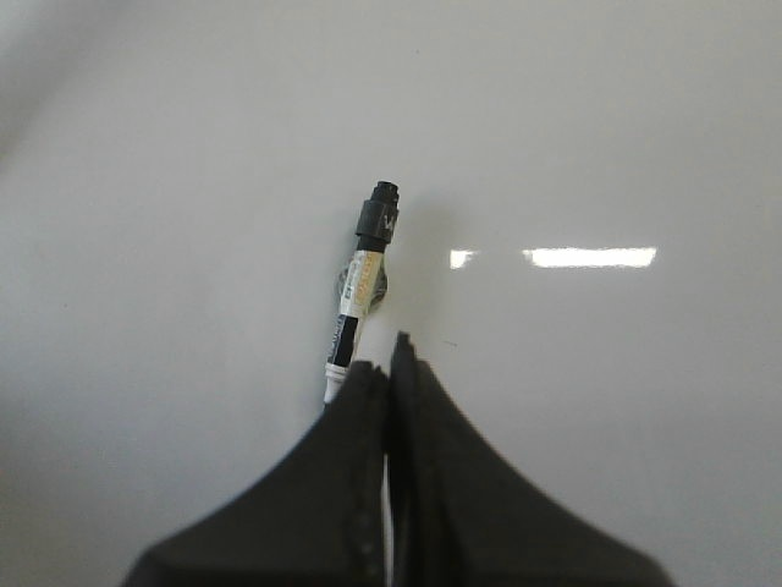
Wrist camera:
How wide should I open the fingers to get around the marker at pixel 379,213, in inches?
It measures about 0.7 inches.
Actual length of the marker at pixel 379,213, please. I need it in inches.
I'd put the marker at pixel 379,213 at 5.2 inches.
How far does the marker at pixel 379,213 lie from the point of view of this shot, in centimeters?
I'd say 34.4 centimeters.
